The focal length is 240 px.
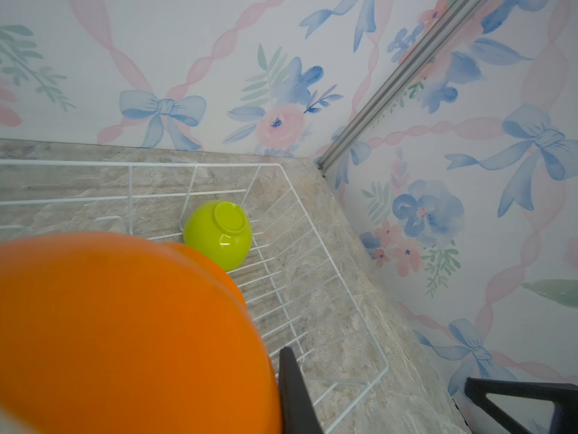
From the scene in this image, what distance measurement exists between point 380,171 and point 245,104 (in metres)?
0.407

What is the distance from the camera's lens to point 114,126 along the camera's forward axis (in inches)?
15.16

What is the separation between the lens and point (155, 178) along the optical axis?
0.407 m

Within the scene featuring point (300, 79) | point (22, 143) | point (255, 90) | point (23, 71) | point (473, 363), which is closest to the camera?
point (23, 71)

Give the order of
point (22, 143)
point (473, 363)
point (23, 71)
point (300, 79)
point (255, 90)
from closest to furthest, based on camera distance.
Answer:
point (23, 71) < point (22, 143) < point (255, 90) < point (300, 79) < point (473, 363)

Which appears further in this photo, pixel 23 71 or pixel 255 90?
pixel 255 90

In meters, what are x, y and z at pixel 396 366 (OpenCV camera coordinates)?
(0.211, 0.280, 0.505)

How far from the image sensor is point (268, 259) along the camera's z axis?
1.495 feet

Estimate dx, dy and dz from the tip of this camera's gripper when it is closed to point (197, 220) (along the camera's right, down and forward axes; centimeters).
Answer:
(-12.4, -4.8, 24.9)

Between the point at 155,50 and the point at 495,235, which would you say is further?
the point at 495,235

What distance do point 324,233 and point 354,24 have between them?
391mm

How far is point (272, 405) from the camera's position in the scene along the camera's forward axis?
2.52 inches

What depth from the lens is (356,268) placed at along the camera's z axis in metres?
0.596

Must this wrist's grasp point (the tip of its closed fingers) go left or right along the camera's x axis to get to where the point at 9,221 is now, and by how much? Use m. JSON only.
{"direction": "left", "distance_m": 0.329}

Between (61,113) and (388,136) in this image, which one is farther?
(388,136)

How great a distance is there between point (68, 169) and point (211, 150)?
10.59 inches

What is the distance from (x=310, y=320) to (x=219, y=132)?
1.311 feet

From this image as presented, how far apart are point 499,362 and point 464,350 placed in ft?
0.191

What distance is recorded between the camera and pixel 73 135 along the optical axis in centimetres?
35.9

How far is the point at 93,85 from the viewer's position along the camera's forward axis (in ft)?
1.067

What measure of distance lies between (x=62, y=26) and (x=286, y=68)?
0.338 meters

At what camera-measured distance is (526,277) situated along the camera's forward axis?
513 mm

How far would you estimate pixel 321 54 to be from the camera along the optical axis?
0.486 meters

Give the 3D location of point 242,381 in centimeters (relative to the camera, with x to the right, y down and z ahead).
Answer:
(-1.2, 3.9, 5.9)

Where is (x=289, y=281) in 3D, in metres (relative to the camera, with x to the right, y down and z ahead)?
(-0.001, 0.115, 0.462)

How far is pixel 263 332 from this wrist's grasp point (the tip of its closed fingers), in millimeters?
311

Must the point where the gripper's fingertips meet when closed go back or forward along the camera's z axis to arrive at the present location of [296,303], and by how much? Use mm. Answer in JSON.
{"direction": "forward", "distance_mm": 351}
